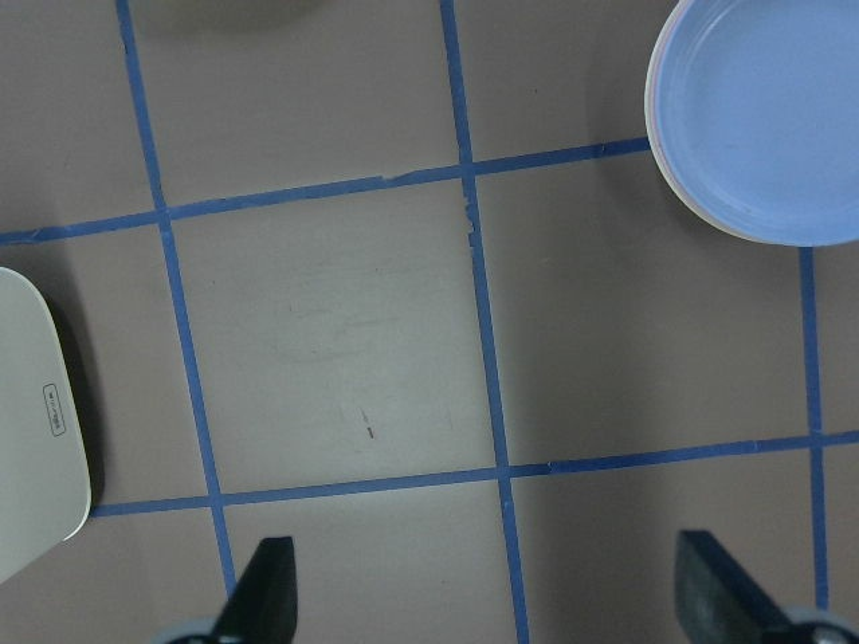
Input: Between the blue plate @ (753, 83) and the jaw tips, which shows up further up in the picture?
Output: the blue plate @ (753, 83)
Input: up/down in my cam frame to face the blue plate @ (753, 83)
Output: up
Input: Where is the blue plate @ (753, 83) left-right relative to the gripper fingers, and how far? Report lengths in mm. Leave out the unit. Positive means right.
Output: +210
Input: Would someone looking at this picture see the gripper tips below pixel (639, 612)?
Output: no
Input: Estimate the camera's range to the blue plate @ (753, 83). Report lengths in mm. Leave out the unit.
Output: 436
